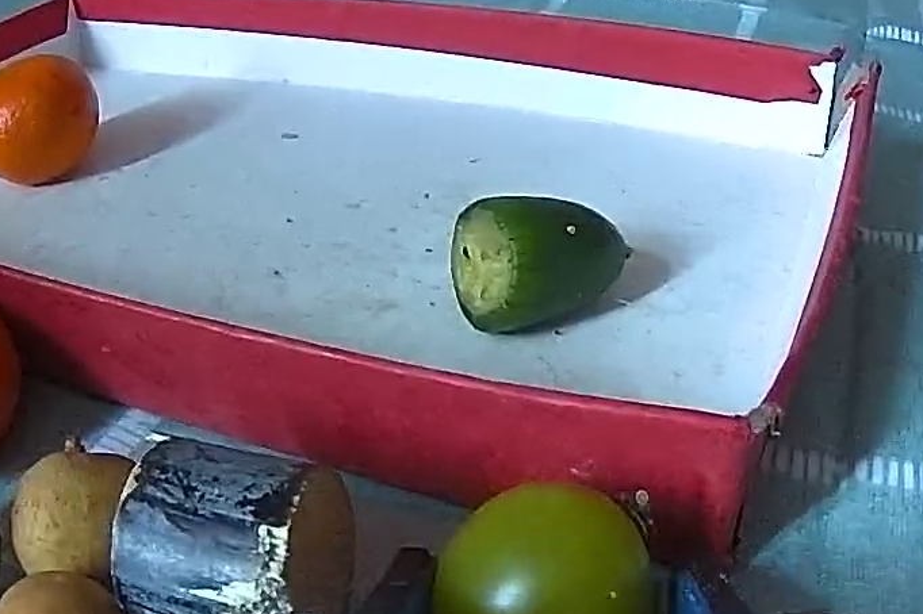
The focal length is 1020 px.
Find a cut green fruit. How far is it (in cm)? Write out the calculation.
Location: (529, 258)
Edges: (451, 265), (623, 265)
Span in the image = 623 - 451 = 172 px
True span ≈ 4.0 cm
Distance from the camera = focal length * true span / span in the image = 1020 * 4.0 / 172 = 23.7 cm
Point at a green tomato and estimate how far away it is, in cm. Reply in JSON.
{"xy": [544, 582], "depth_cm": 12.2}
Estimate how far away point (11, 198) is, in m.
0.29
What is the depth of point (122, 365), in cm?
19.6
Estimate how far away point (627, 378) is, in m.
0.22
